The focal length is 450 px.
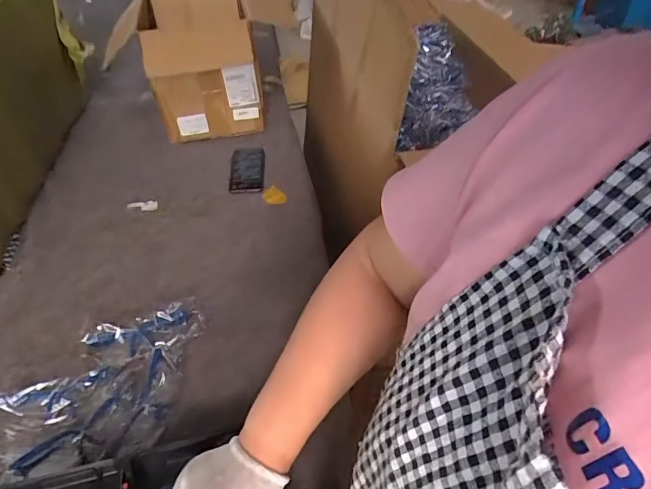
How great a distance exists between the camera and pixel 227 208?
3.180 feet

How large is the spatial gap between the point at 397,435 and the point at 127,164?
50.85 inches

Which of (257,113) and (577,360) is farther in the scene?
(257,113)

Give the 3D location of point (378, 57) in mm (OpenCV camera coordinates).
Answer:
(141, -494, 1181)

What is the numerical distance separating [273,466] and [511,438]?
0.267m

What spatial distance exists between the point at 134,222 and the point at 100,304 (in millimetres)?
226

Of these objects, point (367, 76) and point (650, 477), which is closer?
point (650, 477)

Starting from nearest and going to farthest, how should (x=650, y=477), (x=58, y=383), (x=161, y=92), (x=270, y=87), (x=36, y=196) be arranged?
(x=650, y=477)
(x=58, y=383)
(x=36, y=196)
(x=161, y=92)
(x=270, y=87)

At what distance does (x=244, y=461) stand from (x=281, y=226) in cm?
58.7

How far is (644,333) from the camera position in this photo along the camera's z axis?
0.159m

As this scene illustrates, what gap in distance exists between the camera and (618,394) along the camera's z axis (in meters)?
0.159

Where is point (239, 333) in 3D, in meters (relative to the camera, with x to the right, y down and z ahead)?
(-0.137, 0.141, 0.711)

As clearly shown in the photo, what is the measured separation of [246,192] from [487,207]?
2.675 ft

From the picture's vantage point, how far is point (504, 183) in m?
0.237

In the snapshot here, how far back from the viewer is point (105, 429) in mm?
609

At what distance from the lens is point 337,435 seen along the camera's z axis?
597mm

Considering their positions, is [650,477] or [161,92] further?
[161,92]

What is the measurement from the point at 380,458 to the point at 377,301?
0.177 metres

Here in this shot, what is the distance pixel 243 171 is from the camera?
1056mm

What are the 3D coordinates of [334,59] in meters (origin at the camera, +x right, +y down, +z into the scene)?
(0.023, -0.463, 1.118)

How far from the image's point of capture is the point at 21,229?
3.050ft

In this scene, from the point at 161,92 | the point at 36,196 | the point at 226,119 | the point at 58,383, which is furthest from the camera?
the point at 226,119

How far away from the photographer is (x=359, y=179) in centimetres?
171.2
